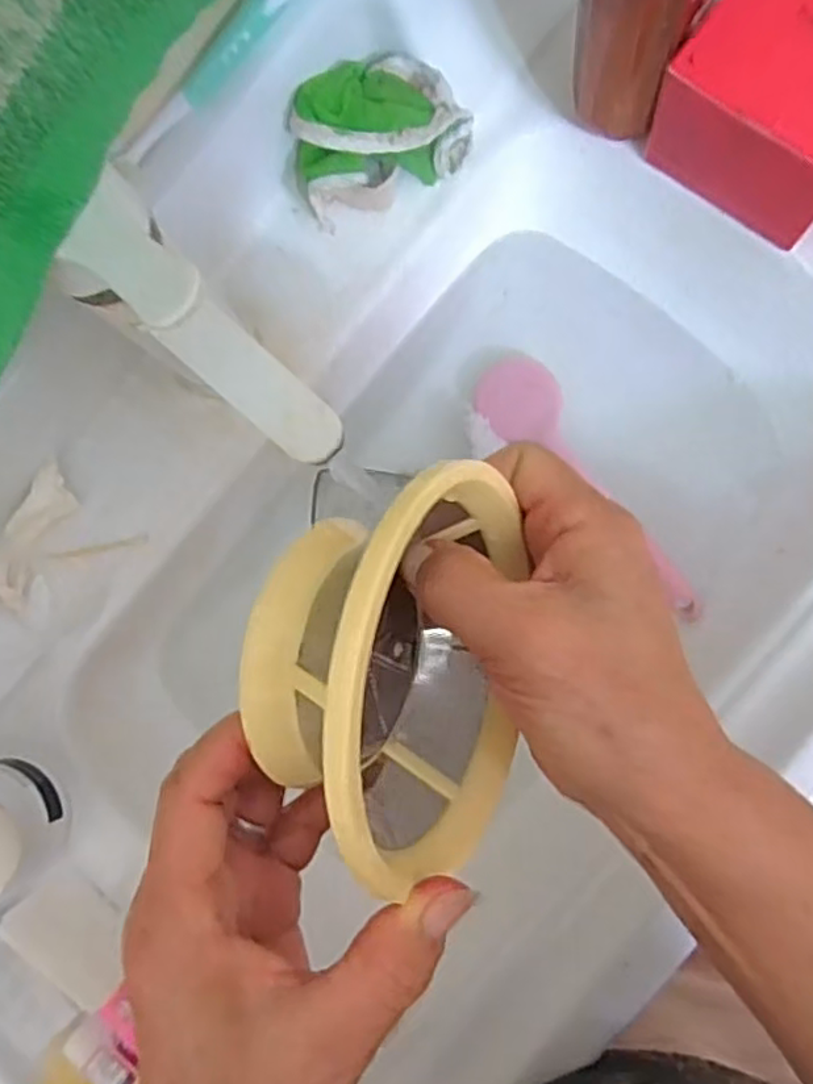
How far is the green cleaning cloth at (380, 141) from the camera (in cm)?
42.7
